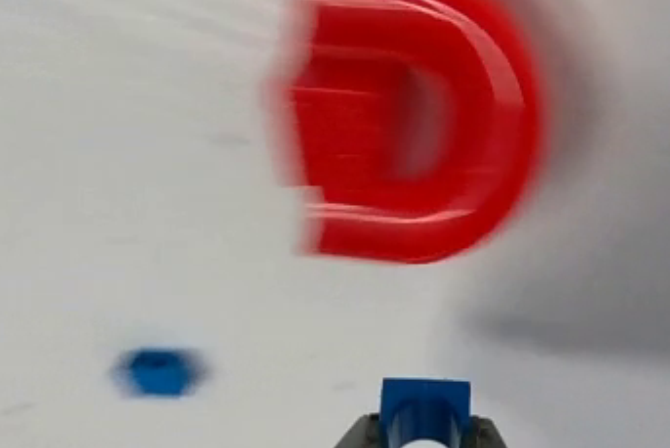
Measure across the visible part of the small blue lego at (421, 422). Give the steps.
True size ~ 1.6 cm
Opposite edges: (379, 421), (469, 424)
Apparent size = sqrt((469 - 379)**2 + (424 - 421)**2) = 90 px
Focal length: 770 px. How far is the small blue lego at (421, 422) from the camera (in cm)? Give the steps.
Distance = focal length * true size / apparent size = 770 * 1.6 / 90 = 13.7 cm
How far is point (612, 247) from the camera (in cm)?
14.3
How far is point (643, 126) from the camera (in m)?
0.125
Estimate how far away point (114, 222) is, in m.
0.161
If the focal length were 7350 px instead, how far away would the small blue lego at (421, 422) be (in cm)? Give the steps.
Distance = focal length * true size / apparent size = 7350 * 1.6 / 90 = 130.7 cm
